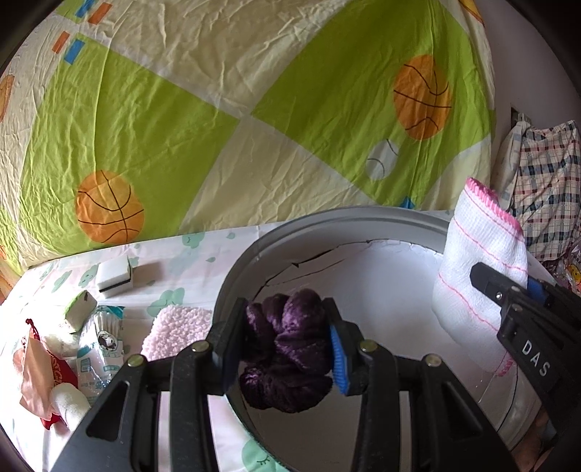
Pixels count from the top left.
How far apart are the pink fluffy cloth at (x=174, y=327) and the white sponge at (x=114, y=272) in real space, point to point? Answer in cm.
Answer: The actual distance between the pink fluffy cloth at (x=174, y=327) and the white sponge at (x=114, y=272) is close to 16.1 centimetres.
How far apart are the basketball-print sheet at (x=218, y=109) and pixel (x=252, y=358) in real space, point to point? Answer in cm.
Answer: The actual distance between the basketball-print sheet at (x=218, y=109) and pixel (x=252, y=358) is close to 27.8 centimetres.
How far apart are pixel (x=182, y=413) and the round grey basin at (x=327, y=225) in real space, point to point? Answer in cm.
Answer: The actual distance between pixel (x=182, y=413) and the round grey basin at (x=327, y=225) is close to 22.6 centimetres.
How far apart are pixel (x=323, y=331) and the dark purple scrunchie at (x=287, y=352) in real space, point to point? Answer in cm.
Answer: The actual distance between pixel (x=323, y=331) and the dark purple scrunchie at (x=287, y=352) is close to 2.0 centimetres.
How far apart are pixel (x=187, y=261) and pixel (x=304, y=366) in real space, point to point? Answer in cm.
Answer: The actual distance between pixel (x=187, y=261) and pixel (x=304, y=366) is close to 25.4 centimetres.
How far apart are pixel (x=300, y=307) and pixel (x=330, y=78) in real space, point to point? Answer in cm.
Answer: The actual distance between pixel (x=300, y=307) and pixel (x=330, y=78) is close to 30.7 centimetres.
